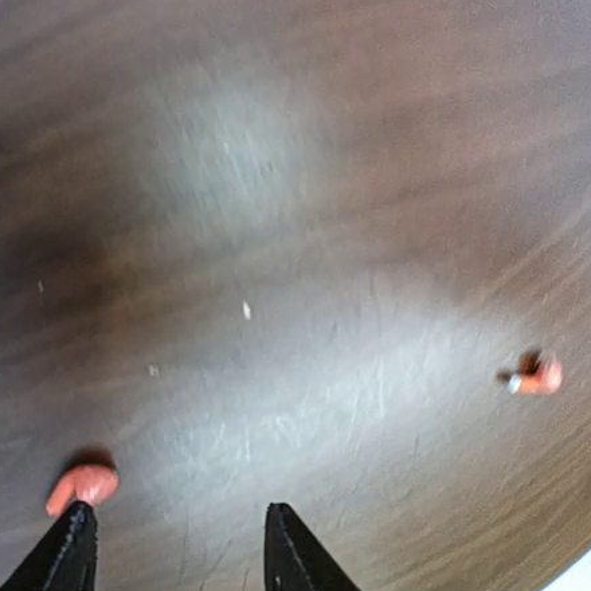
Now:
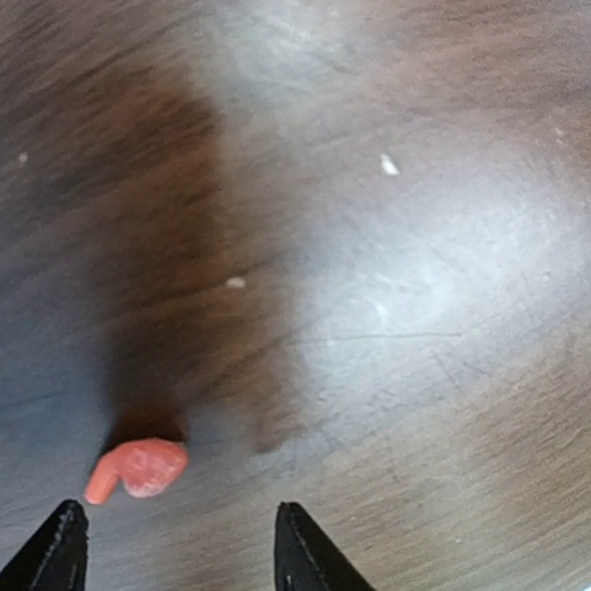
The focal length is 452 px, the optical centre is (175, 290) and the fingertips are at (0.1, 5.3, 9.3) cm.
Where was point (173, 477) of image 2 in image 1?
[110, 494]
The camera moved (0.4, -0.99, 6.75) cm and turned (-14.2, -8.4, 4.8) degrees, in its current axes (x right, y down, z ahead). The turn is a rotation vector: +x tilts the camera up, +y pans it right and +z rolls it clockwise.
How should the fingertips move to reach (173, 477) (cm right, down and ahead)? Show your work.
In image 1: (110, 494)
Lens distortion: too large to triangulate
Depth by eye: about 10.3 cm
Right of the camera: about 0.0 cm
Down from the camera: about 4.5 cm
From the fingertips = (right, down, depth) - fingertips = (0.0, 4.5, 10.3) - (0.1, 5.3, 9.3) = (-0.1, -0.8, 1.0) cm
If I closed now, would that point be between the fingertips? maybe
